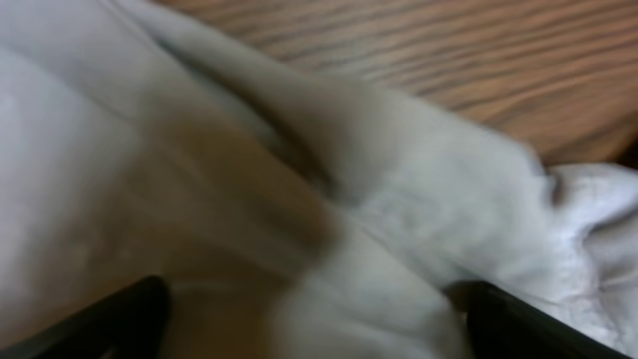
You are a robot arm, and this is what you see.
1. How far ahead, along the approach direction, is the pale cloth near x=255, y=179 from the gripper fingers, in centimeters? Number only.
1.7
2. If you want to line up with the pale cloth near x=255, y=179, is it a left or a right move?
left
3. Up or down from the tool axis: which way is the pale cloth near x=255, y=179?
up
